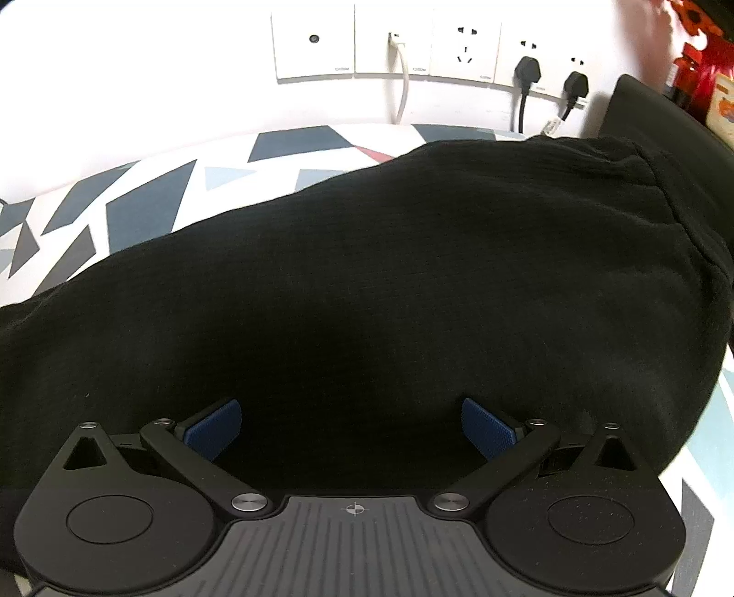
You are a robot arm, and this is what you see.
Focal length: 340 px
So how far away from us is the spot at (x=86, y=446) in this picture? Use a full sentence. The camera is separated from the spot at (x=86, y=446) by 6.8 centimetres.
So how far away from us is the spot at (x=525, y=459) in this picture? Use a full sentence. The camera is separated from the spot at (x=525, y=459) by 6.8 centimetres.
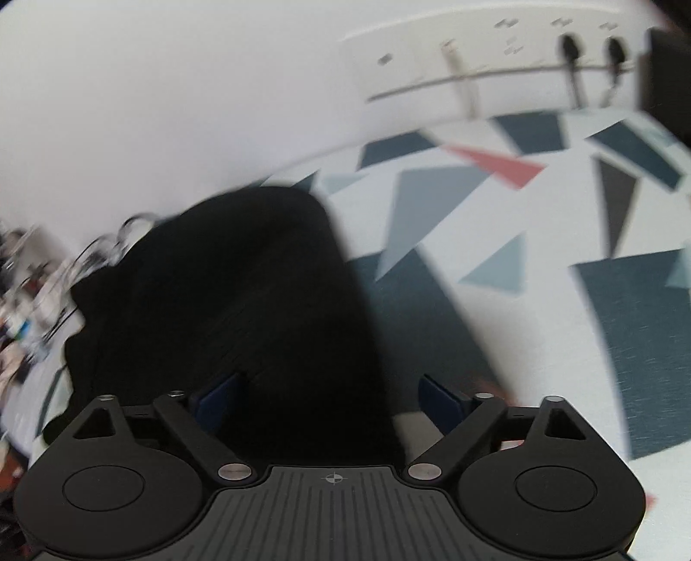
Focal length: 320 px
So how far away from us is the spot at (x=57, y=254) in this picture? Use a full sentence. The camera is separated from the spot at (x=57, y=254) by 67.6 centimetres.
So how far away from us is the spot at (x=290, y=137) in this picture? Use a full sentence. The camera is separated from the spot at (x=290, y=137) by 45.1 centimetres.
